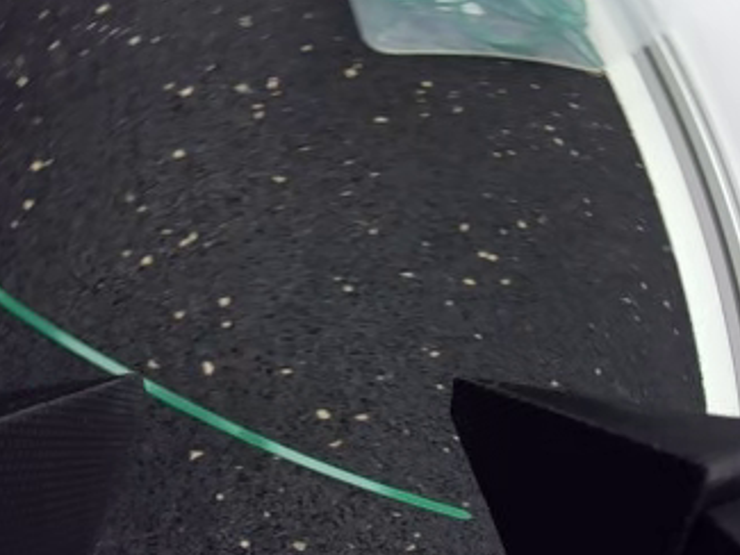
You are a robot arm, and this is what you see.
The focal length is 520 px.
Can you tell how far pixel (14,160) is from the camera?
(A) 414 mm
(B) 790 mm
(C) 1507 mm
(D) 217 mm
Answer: D
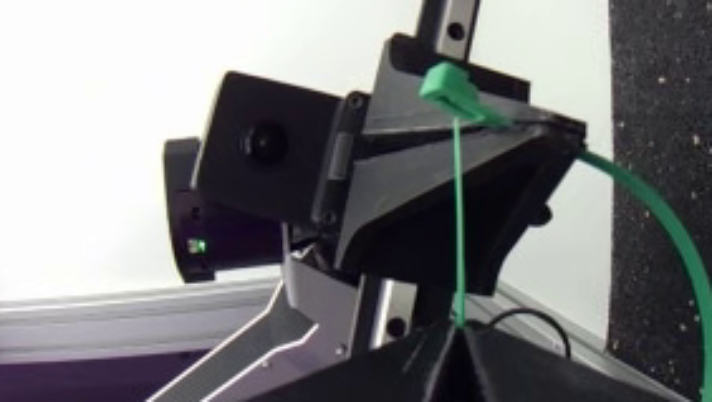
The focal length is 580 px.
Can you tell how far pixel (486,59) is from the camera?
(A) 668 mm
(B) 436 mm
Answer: A
